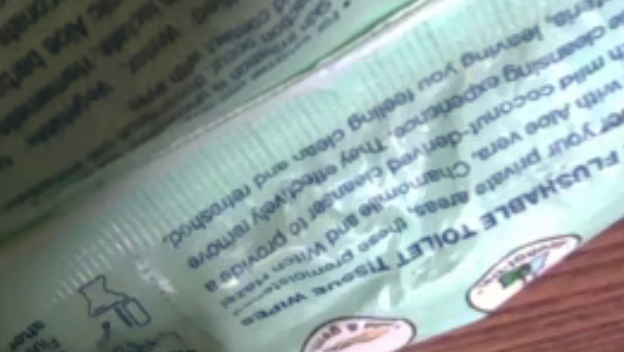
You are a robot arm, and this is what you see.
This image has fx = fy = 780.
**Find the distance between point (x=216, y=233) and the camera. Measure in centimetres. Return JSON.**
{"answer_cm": 7.6}

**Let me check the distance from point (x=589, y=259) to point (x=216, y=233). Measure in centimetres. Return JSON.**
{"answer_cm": 7.8}

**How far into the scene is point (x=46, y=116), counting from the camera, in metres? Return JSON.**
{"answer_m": 0.063}

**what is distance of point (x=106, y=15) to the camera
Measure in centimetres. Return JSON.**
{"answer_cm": 6.1}

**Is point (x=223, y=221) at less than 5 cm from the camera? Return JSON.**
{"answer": false}

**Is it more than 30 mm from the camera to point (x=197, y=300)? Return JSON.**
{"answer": true}

